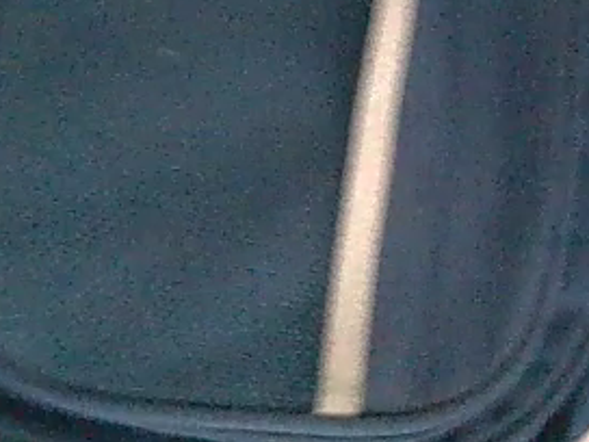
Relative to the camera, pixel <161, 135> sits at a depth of 214 mm.
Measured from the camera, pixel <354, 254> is 212 mm away.
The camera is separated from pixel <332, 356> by 204 mm.
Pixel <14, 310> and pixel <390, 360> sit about 88 mm from each other.
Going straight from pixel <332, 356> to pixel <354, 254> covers 26 mm.
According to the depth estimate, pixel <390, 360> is 207 mm from the camera.
